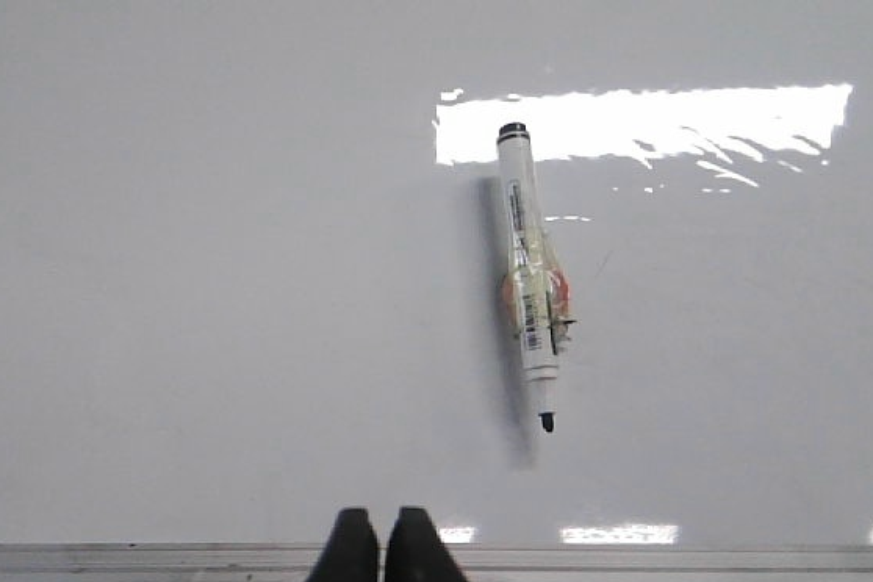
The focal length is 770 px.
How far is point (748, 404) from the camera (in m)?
0.339
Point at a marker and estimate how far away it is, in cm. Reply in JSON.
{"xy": [535, 288], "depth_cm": 32.3}
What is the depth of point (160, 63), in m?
0.373
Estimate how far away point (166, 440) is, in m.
0.323
